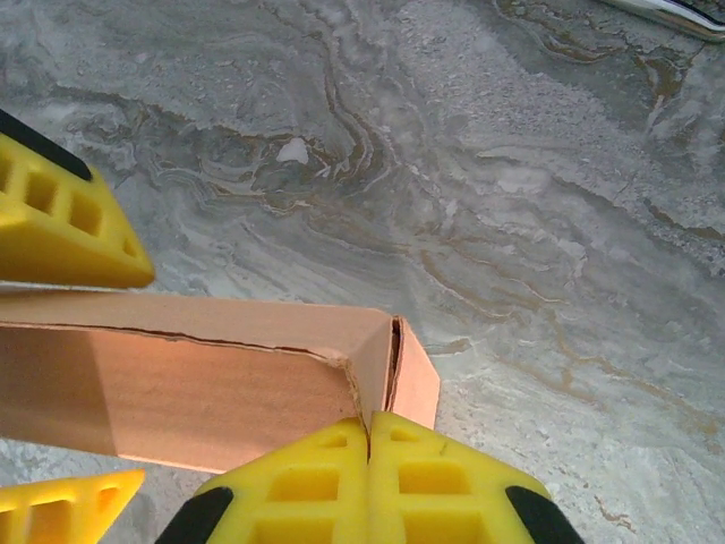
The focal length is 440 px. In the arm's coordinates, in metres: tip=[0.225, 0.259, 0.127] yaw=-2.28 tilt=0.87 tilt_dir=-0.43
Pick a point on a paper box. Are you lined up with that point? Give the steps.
Paper box: at (204, 385)
Where the gripper would land if lowered straight down: (449, 445)
Gap right in the picture ≈ -0.039 m
Gap up in the picture ≈ 0.013 m
Picture right, in the arm's axes = (cos(yaw), sin(yaw)) = (cos(-2.28), sin(-2.28)) = (-0.651, -0.759)
Picture up, in the arm's axes = (-sin(yaw), cos(yaw)) = (0.759, -0.651)
Move = gap right · picture right + gap up · picture up = -0.039 · (-0.651, -0.759) + 0.013 · (0.759, -0.651) = (0.035, 0.021) m
Goal = tip + move = (0.225, 0.259) + (0.035, 0.021) = (0.260, 0.280) m
Distance to move = √(0.035² + 0.021²) = 0.041 m
Lined up (within 0.02 m)? 0.041 ≥ 0.02, so no
